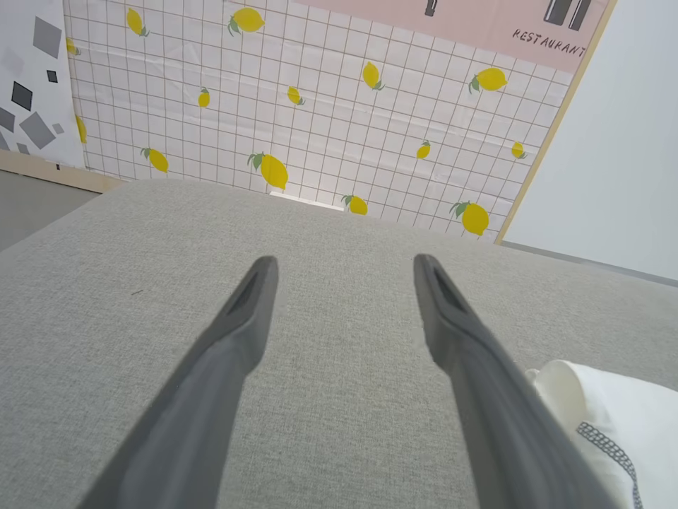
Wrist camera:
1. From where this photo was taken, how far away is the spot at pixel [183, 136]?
37.0 in.
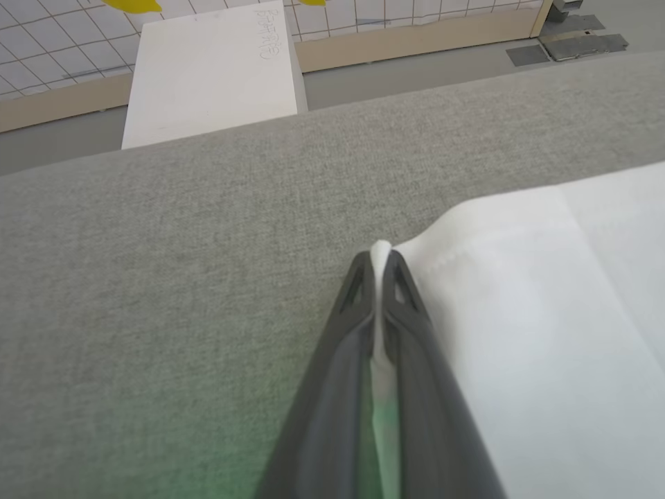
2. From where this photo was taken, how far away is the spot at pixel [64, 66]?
22.3 in.
